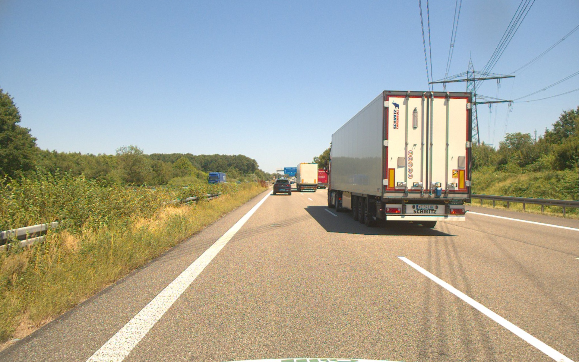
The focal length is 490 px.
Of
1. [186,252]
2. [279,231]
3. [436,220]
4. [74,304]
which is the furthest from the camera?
[279,231]

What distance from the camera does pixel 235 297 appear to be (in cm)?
652

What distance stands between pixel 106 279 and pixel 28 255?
1.08 meters

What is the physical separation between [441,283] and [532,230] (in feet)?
33.7

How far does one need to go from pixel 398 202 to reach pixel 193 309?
396 inches

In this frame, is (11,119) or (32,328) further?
(11,119)

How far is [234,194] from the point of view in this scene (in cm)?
3606

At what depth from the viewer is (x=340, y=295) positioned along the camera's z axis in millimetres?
6696

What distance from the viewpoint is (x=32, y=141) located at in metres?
62.7

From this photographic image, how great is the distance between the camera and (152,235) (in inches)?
411

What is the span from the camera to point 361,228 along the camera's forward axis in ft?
53.7

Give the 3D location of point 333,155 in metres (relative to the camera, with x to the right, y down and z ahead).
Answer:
(2.26, -1.21, 27.98)

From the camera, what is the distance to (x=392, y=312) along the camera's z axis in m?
5.84

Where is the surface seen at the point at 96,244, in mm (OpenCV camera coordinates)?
(-3464, 1105, 8508)

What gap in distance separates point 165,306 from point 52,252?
225cm

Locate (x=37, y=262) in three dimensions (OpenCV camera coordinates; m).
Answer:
(-3.69, 1.16, 6.99)

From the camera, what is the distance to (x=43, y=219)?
27.2ft

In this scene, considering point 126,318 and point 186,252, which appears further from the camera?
point 186,252

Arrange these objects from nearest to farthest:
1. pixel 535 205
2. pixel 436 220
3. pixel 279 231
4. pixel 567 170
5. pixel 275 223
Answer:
1. pixel 436 220
2. pixel 279 231
3. pixel 275 223
4. pixel 535 205
5. pixel 567 170

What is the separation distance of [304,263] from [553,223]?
13345 mm

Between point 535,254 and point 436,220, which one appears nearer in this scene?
point 535,254

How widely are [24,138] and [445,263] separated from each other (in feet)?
205

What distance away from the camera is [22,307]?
212 inches
